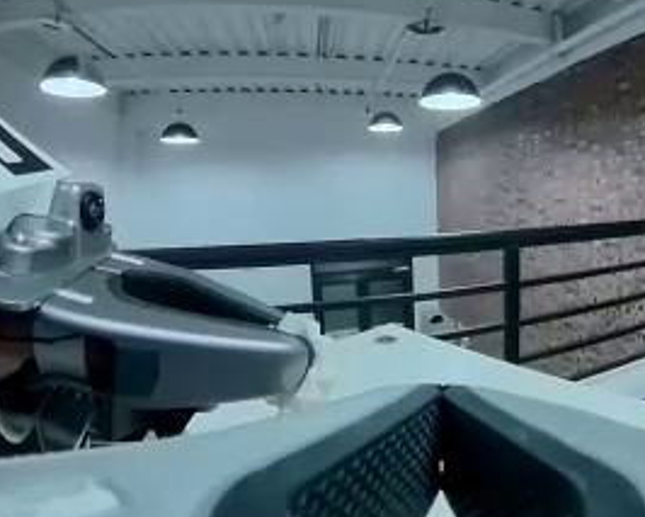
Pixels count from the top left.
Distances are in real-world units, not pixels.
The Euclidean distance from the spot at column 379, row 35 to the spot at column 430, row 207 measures 3.0 m.
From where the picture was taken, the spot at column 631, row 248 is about 2.1 m away.
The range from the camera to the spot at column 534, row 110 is 3.1 m.
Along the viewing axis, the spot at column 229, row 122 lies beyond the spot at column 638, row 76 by 3.8 m.
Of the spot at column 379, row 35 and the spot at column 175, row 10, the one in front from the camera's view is the spot at column 175, row 10.
